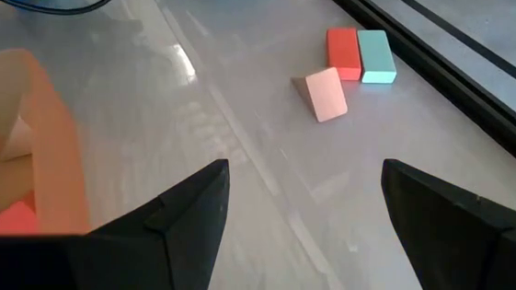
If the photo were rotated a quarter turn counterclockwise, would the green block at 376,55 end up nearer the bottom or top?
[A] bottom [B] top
[B] top
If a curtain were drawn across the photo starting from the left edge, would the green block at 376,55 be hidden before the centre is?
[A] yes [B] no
[B] no
